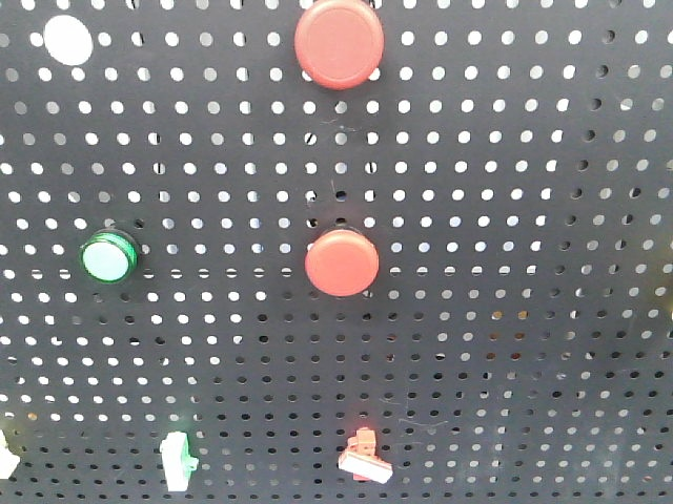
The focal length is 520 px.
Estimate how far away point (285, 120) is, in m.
0.261
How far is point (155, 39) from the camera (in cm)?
24.5
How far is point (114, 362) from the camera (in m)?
0.328
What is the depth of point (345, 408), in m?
0.346
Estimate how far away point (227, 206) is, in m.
0.281
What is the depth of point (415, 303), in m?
0.308
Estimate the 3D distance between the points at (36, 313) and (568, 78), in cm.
32.4
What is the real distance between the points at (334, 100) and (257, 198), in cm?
6.7
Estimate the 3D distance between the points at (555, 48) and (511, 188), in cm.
7.1
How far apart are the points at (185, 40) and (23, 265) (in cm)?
16.0
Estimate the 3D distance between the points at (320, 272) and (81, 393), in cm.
19.0
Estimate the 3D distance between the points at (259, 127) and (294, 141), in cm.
1.9
